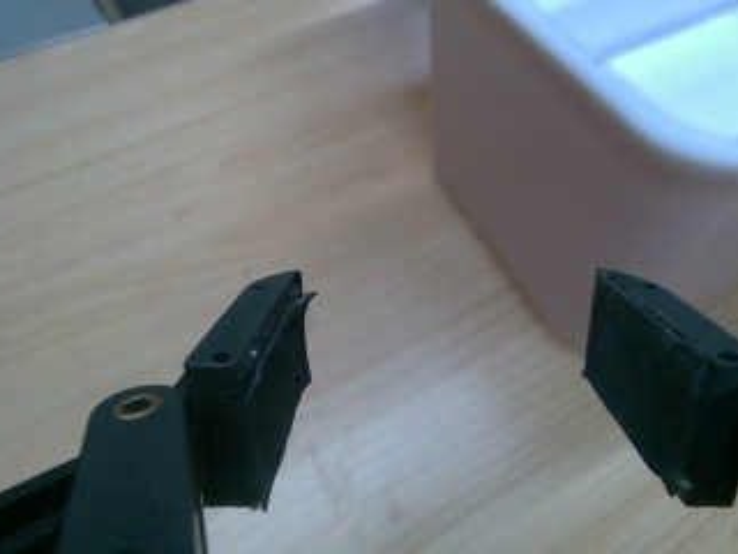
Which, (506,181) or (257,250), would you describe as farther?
(257,250)

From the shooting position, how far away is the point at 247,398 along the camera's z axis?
0.07 metres

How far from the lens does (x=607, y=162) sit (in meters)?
0.16

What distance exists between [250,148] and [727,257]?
0.851 feet

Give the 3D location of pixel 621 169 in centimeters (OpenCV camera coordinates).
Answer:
(7.9, -3.4, 15.3)

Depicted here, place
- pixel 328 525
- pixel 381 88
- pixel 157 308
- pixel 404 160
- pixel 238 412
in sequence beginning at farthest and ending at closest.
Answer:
pixel 381 88, pixel 404 160, pixel 157 308, pixel 328 525, pixel 238 412

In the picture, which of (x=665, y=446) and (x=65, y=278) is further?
(x=65, y=278)

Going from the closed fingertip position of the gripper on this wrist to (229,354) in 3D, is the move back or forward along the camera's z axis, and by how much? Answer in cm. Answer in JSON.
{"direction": "back", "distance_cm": 3.9}

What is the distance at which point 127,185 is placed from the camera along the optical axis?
30.5 cm

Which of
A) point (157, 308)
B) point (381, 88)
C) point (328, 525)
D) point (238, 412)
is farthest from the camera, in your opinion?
point (381, 88)

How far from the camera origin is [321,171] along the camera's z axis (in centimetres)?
29.8

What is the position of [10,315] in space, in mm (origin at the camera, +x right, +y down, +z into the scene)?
(-185, 20, 266)

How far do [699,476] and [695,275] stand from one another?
6.22 inches

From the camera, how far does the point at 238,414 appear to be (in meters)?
0.07

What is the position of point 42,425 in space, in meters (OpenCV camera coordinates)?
(-0.148, 0.068, 0.234)

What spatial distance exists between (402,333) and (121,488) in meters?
0.19

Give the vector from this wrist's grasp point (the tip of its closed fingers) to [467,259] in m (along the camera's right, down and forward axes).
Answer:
(0.036, -0.017, 0.146)

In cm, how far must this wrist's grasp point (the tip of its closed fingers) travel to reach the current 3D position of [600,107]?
8.8

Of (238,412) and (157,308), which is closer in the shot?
(238,412)

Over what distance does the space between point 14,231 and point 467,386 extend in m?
0.27

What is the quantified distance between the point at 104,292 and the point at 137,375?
5.4 cm

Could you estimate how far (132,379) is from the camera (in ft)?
0.79

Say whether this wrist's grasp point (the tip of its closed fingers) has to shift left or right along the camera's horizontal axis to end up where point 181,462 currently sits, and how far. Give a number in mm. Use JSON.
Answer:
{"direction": "left", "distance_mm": 37}

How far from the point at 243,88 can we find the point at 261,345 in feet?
0.99

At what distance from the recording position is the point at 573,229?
0.19 meters

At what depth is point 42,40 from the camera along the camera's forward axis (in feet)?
4.25

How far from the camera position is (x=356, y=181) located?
0.29m
